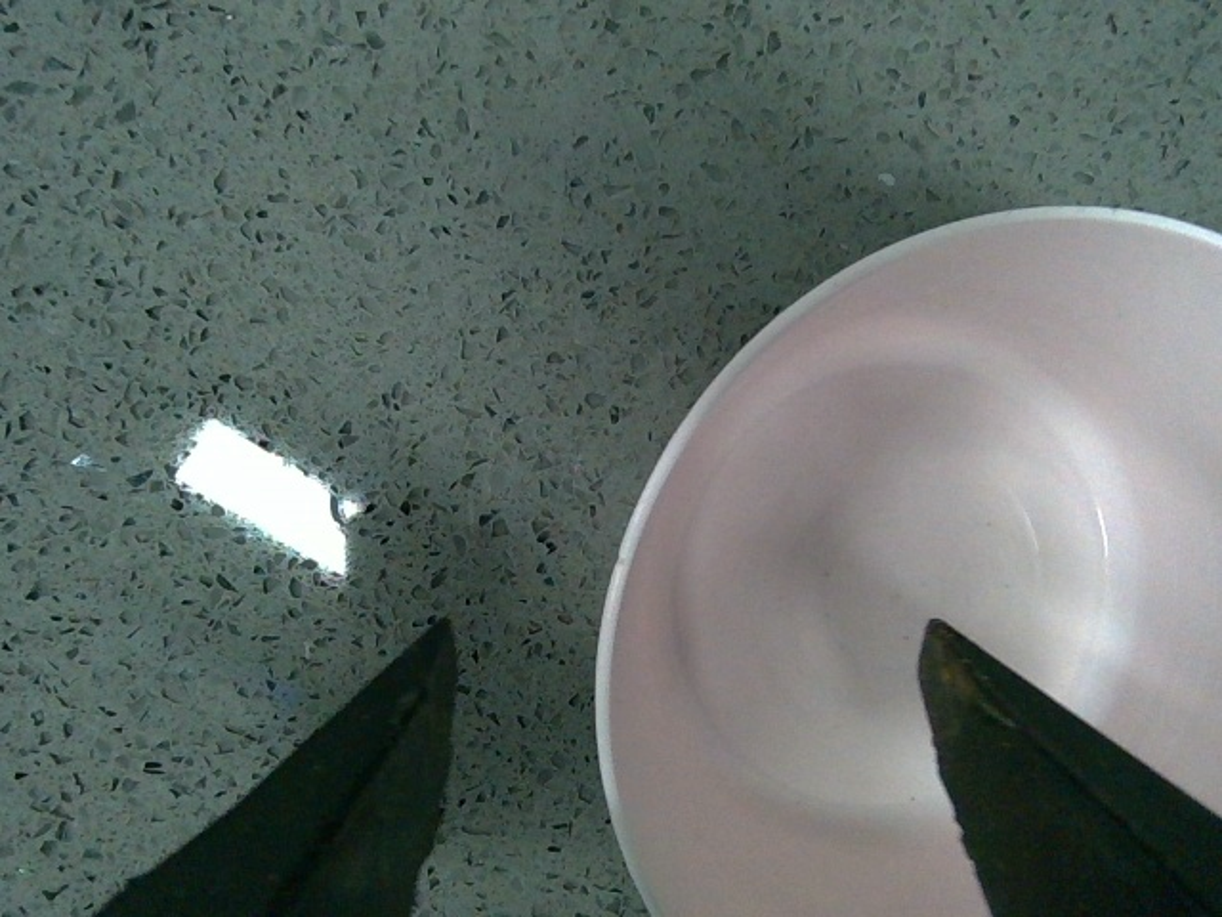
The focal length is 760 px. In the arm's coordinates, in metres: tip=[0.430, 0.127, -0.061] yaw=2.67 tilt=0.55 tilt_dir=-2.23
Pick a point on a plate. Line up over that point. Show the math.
Plate: pixel (969, 434)
Where the gripper would land: (640, 605)
Error right in the picture ≈ 0.058 m
Error up in the picture ≈ 0.031 m
Picture right, in the arm's axes = (cos(yaw), sin(yaw)) = (cos(2.67), sin(2.67)) = (-0.891, 0.454)
Picture up, in the arm's axes = (-sin(yaw), cos(yaw)) = (-0.454, -0.891)
Move = error right × picture right + error up × picture up = 0.058 × (-0.891, 0.454) + 0.031 × (-0.454, -0.891) = (-0.066, -0.001) m
Goal = tip + move = (0.430, 0.127) + (-0.066, -0.001) = (0.364, 0.126) m
Distance to move = √((-0.066)² + (-0.001)²) = 0.066 m
Lined up to begin with (within 0.02 m)? 0.066 ≥ 0.02, so no
